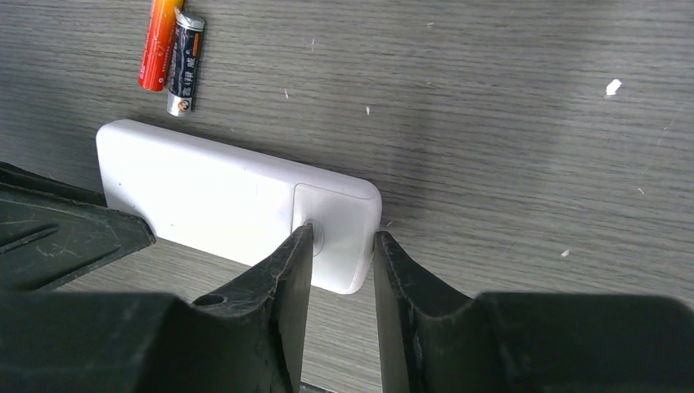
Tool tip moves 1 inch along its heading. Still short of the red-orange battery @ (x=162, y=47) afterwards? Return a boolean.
true
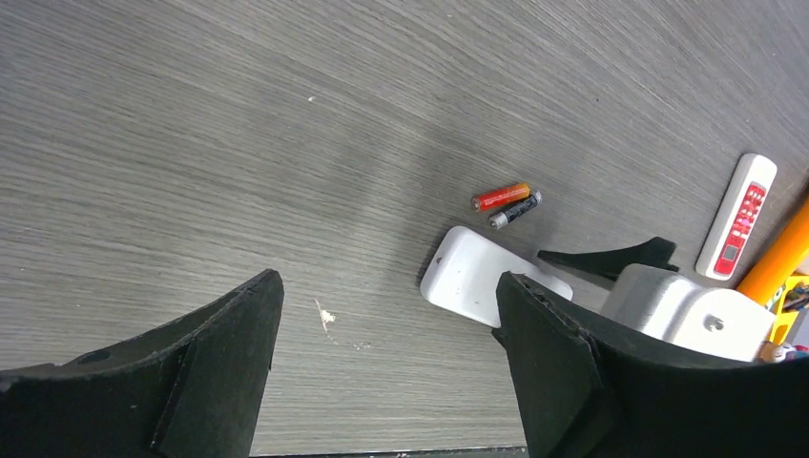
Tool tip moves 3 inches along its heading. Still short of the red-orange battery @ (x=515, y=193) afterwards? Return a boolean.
true
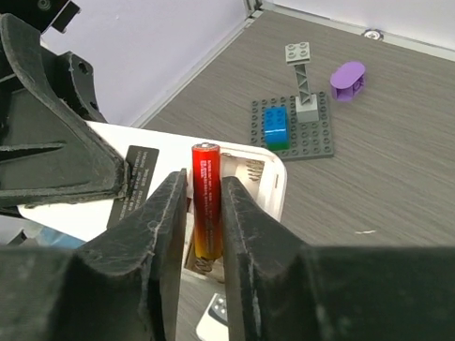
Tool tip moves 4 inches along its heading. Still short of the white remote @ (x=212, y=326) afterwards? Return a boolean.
false
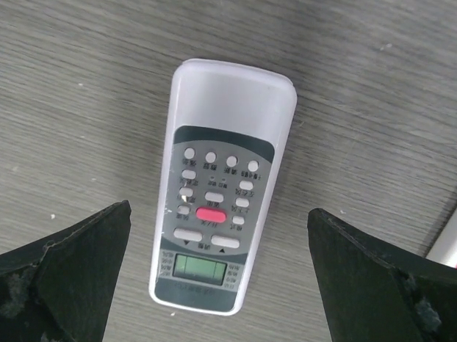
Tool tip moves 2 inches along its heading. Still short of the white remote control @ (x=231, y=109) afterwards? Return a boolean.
false
